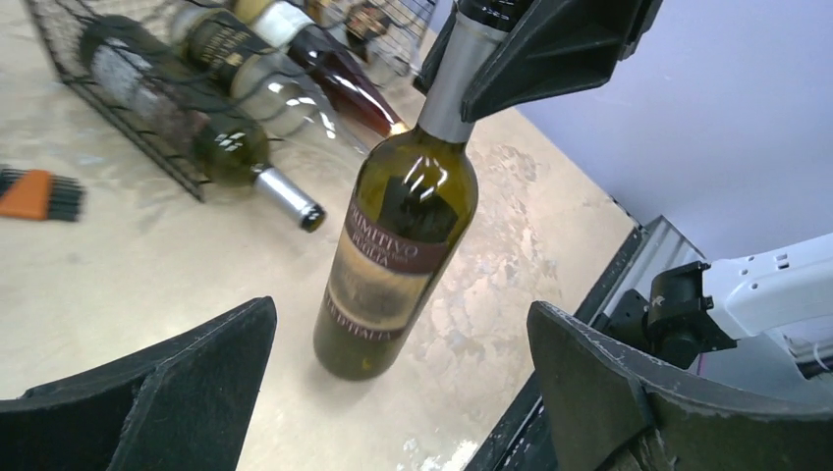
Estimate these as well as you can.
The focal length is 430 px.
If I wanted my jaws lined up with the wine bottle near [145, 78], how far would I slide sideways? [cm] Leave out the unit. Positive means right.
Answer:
-24.9
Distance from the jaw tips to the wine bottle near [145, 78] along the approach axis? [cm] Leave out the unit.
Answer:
28.8
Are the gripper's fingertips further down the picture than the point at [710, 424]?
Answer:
no
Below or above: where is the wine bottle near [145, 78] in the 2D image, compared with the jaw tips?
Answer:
above
